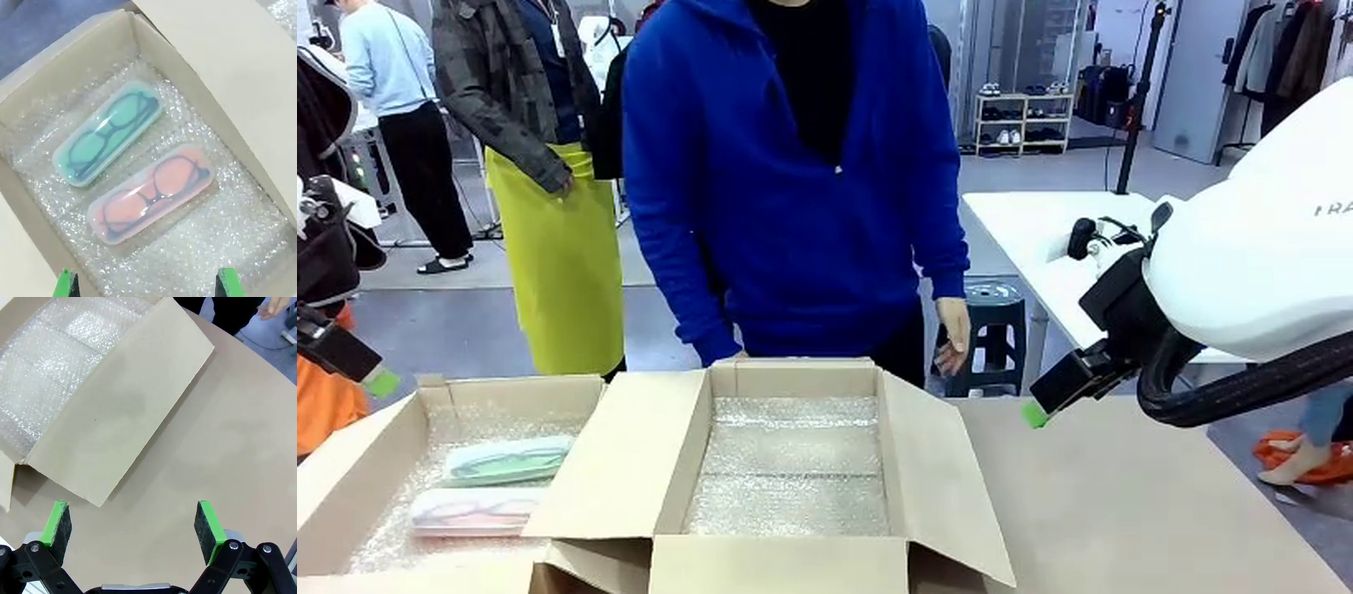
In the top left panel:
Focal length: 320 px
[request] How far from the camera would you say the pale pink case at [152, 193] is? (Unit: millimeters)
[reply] 413
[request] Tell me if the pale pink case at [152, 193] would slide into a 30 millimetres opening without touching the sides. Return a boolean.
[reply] false
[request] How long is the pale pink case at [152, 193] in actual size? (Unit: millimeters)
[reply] 176
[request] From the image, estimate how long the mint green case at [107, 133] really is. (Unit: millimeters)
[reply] 175
